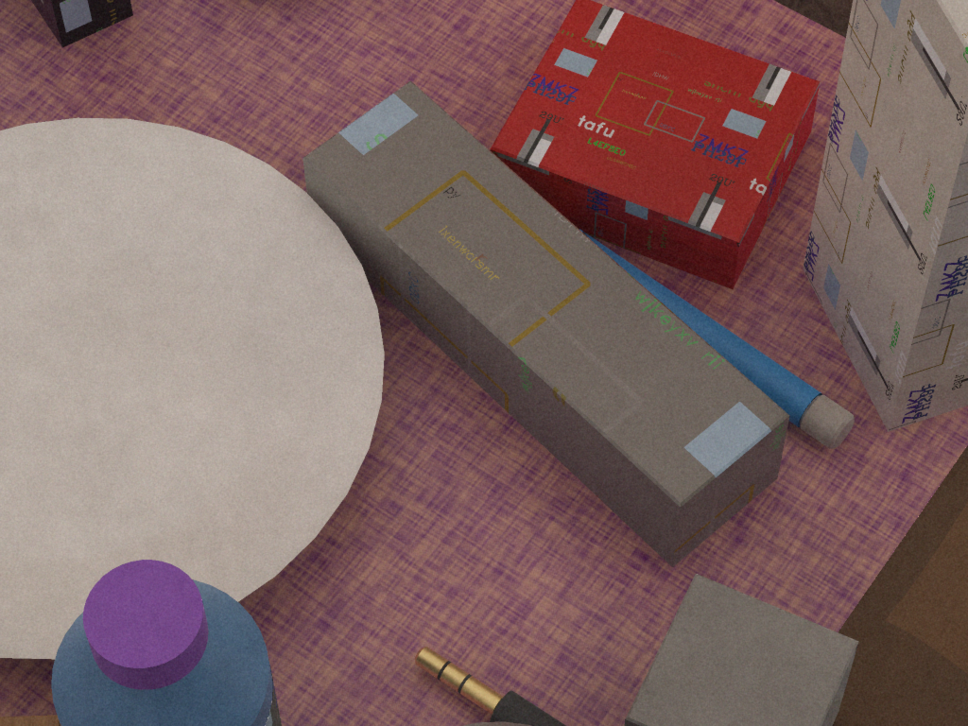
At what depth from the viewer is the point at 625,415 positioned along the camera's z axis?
2.429 feet

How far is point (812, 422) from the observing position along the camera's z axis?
2.538ft

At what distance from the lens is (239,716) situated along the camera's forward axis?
2.098 feet

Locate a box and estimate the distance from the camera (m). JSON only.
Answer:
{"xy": [658, 139], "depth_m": 0.808}

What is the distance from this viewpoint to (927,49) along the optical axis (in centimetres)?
65.7

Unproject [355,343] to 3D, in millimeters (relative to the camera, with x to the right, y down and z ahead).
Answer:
(-40, -6, 778)

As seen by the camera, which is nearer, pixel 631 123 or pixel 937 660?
pixel 937 660

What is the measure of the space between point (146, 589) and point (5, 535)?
0.153 metres

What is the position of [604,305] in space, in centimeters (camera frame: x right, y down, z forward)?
(3.7, -1.8, 76.1)

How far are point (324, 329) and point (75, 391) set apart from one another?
82 millimetres

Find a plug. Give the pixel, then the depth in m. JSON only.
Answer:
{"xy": [483, 693], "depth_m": 0.728}

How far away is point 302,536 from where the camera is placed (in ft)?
2.428

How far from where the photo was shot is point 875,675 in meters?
0.741

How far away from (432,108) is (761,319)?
0.416 ft

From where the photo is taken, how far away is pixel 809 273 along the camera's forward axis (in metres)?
0.810

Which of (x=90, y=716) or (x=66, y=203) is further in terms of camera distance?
(x=66, y=203)

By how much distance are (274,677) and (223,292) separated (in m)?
0.136

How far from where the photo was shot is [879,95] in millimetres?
701

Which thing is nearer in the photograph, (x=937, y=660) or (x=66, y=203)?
(x=937, y=660)
